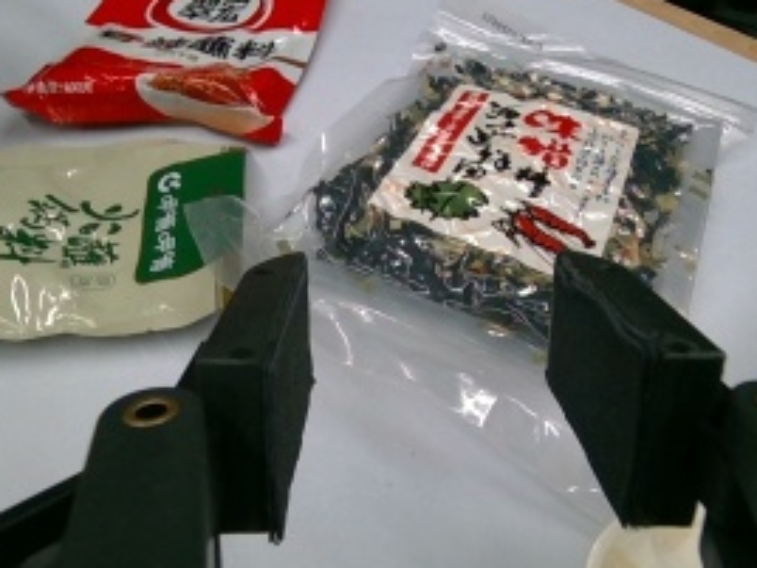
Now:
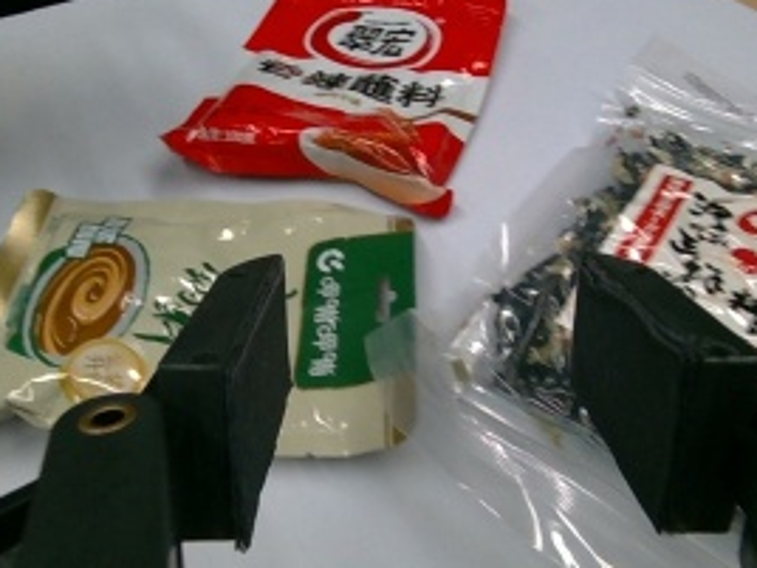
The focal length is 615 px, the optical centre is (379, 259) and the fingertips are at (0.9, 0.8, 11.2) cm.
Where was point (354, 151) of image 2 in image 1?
[187, 89]
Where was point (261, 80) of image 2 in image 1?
[101, 43]
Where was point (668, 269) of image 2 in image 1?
[464, 157]
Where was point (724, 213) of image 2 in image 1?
[513, 114]
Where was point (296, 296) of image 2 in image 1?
[138, 214]
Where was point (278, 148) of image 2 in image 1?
[117, 95]
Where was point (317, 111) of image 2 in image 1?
[156, 66]
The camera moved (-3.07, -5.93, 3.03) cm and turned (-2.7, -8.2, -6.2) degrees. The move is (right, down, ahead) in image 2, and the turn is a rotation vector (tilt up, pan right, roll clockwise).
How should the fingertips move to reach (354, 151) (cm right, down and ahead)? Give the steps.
Same point in image 1: (187, 89)
Lens distortion: small
Without the rotation = (187, 89) rotated by (2.7, 8.2, 6.2) degrees = (298, 48)
Disparity in y = 48 - 151 = -103 px
Pixels from centre = 48 - 259 = -211 px
Depth = (focal length * move down - pixels from centre * move ahead) / disparity = (615 * (-5.93) - (-211) * 3.03) / (-103) = (-3646.95 - (-639.33)) / (-103) = -3007.62 / (-103) = 29.2 cm
Right of the camera = (x - centre x) * depth / focal length = (354 - 379) * 29.2 / 615 = -1.2 cm
Down from the camera = (y - centre y) * depth / focal length = (151 - 259) * 29.2 / 615 = -5.1 cm
Offset = (right, down, depth) - fingertips = (-1.2, -5.1, 29.2) - (0.9, 0.8, 11.2) = (-2.1, -5.9, 18.0) cm
Would the fingertips close on that exact spot? no
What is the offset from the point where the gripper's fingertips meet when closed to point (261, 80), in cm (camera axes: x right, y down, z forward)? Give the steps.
Same point in image 1: (101, 43)
Lens distortion: small
Without the rotation = (101, 43) rotated by (2.7, 8.2, 6.2) degrees = (222, -2)
Disparity in y = -2 - 80 = -82 px
Pixels from centre = -2 - 259 = -261 px
Depth = (focal length * move down - pixels from centre * move ahead) / disparity = (615 * (-5.93) - (-261) * 3.03) / (-82) = (-3646.95 - (-790.83)) / (-82) = -2856.12 / (-82) = 34.8 cm
Right of the camera = (x - centre x) * depth / focal length = (261 - 379) * 34.8 / 615 = -6.7 cm
Down from the camera = (y - centre y) * depth / focal length = (80 - 259) * 34.8 / 615 = -10.1 cm
Offset = (right, down, depth) - fingertips = (-6.7, -10.1, 34.8) - (0.9, 0.8, 11.2) = (-7.6, -10.9, 23.6) cm
Would the fingertips close on that exact spot? no
